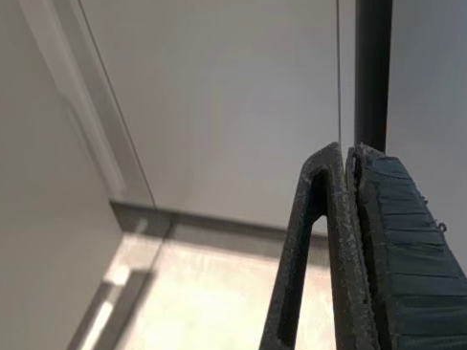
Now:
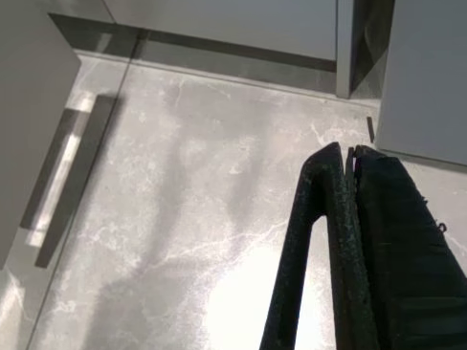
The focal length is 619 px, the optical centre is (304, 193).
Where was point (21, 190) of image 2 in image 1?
[60, 343]
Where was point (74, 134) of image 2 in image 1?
[108, 302]
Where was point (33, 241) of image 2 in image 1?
out of view
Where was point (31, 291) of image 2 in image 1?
out of view
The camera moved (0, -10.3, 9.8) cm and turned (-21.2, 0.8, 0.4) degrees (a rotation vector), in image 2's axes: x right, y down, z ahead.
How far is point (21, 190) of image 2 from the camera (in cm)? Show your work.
Same point in image 1: (60, 343)
Lens distortion: small
Without the rotation = (60, 343) rotated by (21.2, -0.8, -0.4) degrees = (55, 113)
Parallax in y = 113 - 190 = -77 px
Pixels from centre = 113 - 193 = -80 px
Depth = (focal length · move down - pixels from centre · move ahead) / parallax = (619 · (-10.3) - (-80) · 9.8) / (-77) = (-6375.7 - (-784)) / (-77) = -5591.7 / (-77) = 72.6 cm
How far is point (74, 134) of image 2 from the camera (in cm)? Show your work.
Same point in image 1: (108, 302)
Lens distortion: small
Without the rotation = (108, 302) rotated by (21.2, -0.8, -0.4) degrees = (98, 72)
Parallax in y = 72 - 134 = -62 px
Pixels from centre = 72 - 193 = -121 px
Depth = (focal length · move down - pixels from centre · move ahead) / parallax = (619 · (-10.3) - (-121) · 9.8) / (-62) = (-6375.7 - (-1185.8)) / (-62) = -5189.9 / (-62) = 83.7 cm
